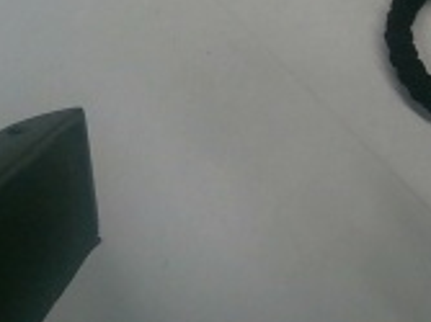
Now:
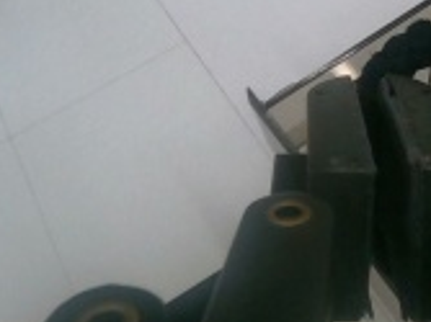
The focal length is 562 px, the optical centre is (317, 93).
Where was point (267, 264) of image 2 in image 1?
on the gripper
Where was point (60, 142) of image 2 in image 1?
out of view
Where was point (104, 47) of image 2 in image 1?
out of view
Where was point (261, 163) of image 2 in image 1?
out of view
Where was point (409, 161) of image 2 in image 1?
on the gripper
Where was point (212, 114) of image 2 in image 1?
out of view
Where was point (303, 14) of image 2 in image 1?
out of view
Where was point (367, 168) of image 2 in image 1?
on the gripper
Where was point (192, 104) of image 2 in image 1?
out of view
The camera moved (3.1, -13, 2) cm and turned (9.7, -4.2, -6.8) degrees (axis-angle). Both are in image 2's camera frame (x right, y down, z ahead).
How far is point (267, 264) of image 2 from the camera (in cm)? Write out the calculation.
In image 1: it moves with the camera, so can't triangulate
Depth ≈ 6.4 cm
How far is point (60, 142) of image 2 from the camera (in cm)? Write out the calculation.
In image 1: out of view, so can't triangulate
Depth ≈ 25.0 cm
